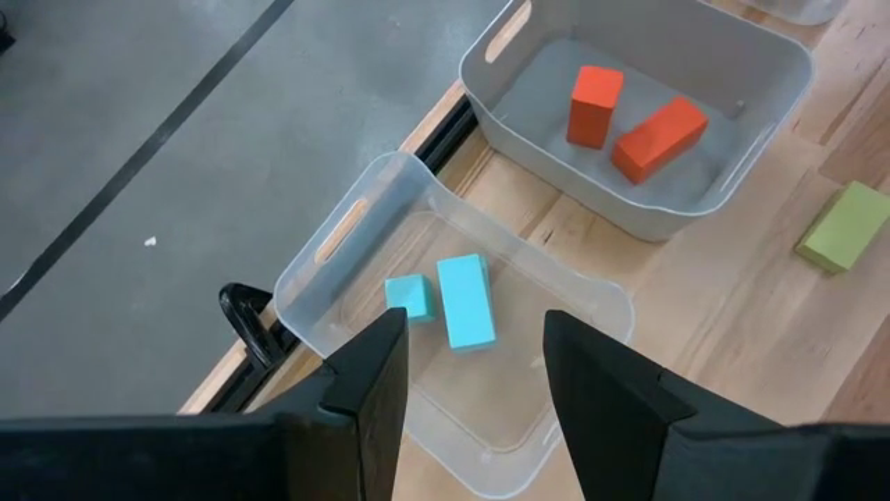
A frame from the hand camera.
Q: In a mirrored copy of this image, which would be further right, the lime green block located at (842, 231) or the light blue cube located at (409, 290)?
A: the light blue cube
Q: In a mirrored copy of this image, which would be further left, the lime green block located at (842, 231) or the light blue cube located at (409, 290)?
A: the lime green block
